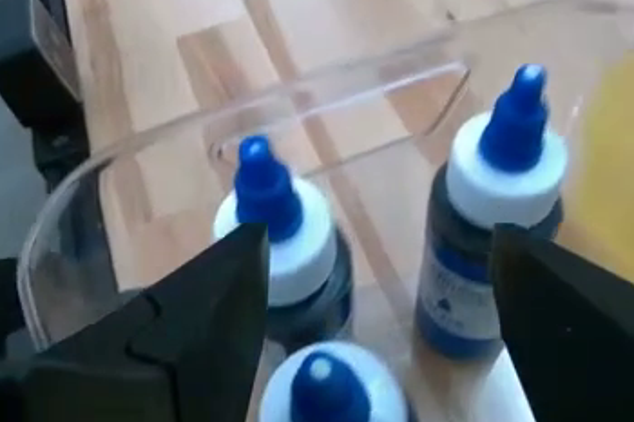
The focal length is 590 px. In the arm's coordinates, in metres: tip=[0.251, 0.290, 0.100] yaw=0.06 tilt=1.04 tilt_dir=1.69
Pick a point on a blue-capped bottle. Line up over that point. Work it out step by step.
Blue-capped bottle: pixel (497, 182)
Spot straight below the gripper: (391, 411)
Offset right in the image ~ 0.026 m
Offset up in the image ~ 0.023 m
Image right, in the arm's axes = (cos(yaw), sin(yaw)) = (cos(0.06), sin(0.06)) = (0.998, 0.060)
Image up, in the arm's axes = (-sin(yaw), cos(yaw)) = (-0.060, 0.998)
Move = offset right * image right + offset up * image up = 0.026 * (0.998, 0.060) + 0.023 * (-0.060, 0.998) = (0.025, 0.025) m
New position = tip + move = (0.251, 0.290) + (0.025, 0.025) = (0.276, 0.315) m
Length of the move = sqrt(0.025**2 + 0.025**2) = 0.035 m
Lined up before the move (within 0.02 m)? 0.035 >= 0.02, so no
